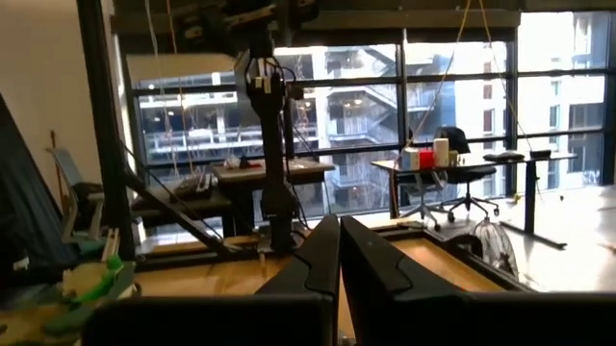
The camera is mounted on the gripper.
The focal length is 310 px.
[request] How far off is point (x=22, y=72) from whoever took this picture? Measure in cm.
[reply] About 268.9 centimeters
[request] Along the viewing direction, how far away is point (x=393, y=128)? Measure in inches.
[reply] About 146.1 inches
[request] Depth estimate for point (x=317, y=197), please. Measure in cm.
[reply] About 355.4 centimeters
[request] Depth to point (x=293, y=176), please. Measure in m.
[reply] About 1.255 meters
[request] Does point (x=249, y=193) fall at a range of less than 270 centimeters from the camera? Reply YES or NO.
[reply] YES
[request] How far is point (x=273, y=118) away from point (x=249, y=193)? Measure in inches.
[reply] About 22.1 inches
